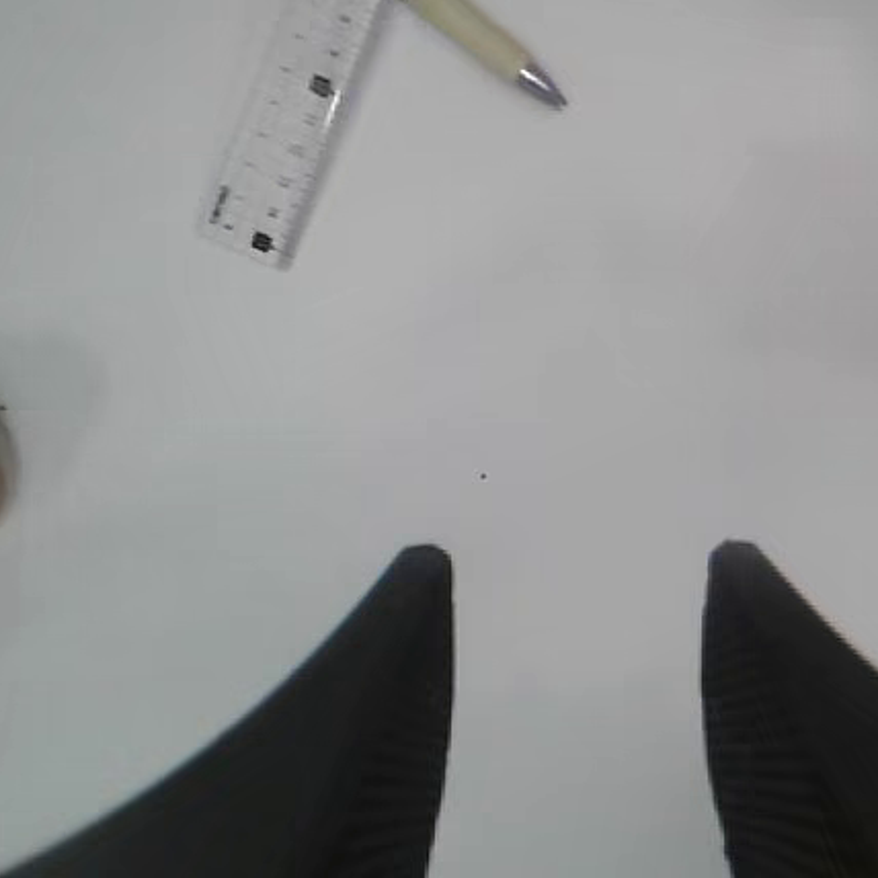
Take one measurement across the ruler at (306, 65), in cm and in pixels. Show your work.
Real size: about 2.7 cm
Edge pixels: (267, 52), (356, 83)
Apparent size = sqrt((356 - 267)^2 + (83 - 52)^2) = 94 px
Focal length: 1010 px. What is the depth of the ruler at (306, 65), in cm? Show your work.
Distance from the camera = focal length * real size / apparent size = 1010 * 2.7 / 94 = 29.0 cm
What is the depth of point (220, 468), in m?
0.315
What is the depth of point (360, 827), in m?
0.075
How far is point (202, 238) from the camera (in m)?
0.302
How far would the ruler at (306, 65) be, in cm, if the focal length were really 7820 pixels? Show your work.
Distance from the camera = focal length * real size / apparent size = 7820 * 2.7 / 94 = 224.6 cm
